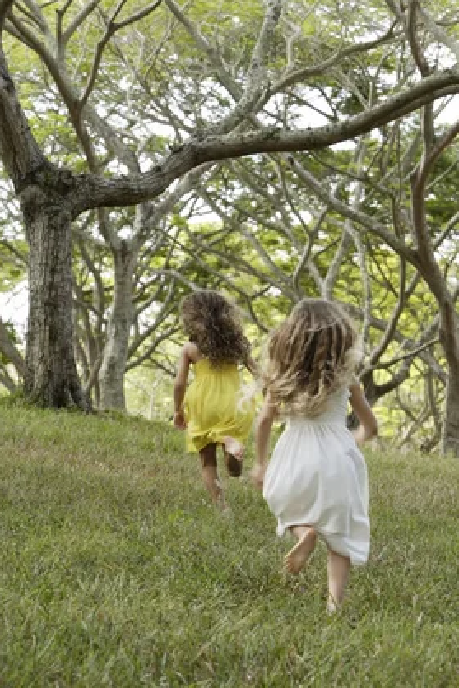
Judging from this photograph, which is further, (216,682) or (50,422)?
(50,422)

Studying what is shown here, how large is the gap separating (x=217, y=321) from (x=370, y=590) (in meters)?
3.02

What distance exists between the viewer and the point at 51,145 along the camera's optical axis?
2304 centimetres

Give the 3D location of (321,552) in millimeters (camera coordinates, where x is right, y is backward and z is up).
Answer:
(581, -6376, -1313)

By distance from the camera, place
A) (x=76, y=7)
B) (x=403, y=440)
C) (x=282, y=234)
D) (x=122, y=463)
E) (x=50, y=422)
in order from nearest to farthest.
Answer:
(x=122, y=463) < (x=50, y=422) < (x=76, y=7) < (x=282, y=234) < (x=403, y=440)

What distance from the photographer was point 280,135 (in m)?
10.3

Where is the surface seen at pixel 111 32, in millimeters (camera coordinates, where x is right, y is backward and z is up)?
(-1415, -12376, 3719)

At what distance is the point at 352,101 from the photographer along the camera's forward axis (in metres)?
21.0

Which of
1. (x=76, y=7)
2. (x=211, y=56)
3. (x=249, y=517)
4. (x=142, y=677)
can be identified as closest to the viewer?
(x=142, y=677)

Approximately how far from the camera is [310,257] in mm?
21317

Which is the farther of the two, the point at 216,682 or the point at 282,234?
the point at 282,234

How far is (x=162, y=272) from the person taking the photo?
24146mm

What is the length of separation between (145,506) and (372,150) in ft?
53.5

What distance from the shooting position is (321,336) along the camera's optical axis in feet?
17.3

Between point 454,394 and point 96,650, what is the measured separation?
14.8 m

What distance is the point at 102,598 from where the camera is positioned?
444cm

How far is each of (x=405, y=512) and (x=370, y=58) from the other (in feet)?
44.2

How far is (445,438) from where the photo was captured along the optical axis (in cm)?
1809

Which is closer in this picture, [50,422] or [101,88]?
[50,422]

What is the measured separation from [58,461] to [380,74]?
1358 centimetres

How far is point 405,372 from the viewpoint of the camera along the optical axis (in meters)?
21.2

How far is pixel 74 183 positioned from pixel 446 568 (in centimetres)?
782

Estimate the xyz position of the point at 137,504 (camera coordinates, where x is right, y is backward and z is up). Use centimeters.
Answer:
(-64, -706, -112)
